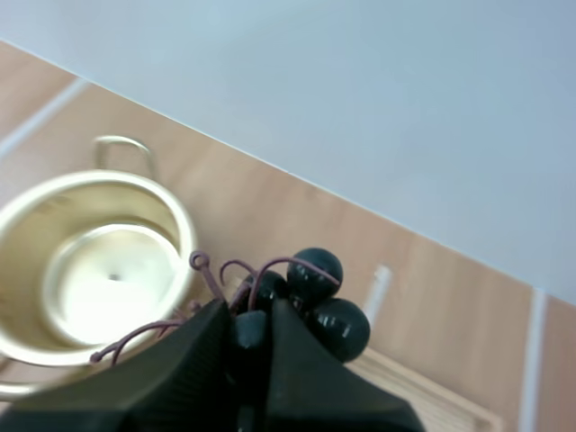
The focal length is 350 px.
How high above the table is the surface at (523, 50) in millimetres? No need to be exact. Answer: around 247 millimeters
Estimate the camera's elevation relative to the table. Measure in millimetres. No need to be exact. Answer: around 359 millimeters
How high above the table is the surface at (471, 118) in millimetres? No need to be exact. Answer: around 191 millimeters
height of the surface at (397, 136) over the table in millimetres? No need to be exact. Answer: around 146 millimeters
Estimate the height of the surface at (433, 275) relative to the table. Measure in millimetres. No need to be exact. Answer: around 0 millimeters
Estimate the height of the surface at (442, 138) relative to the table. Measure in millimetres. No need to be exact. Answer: around 164 millimeters
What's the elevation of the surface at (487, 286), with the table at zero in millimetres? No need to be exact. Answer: around 0 millimeters
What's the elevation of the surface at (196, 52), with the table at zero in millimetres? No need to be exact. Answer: around 132 millimeters
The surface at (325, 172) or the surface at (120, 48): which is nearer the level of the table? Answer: the surface at (325, 172)
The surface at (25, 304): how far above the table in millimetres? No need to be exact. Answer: around 79 millimeters
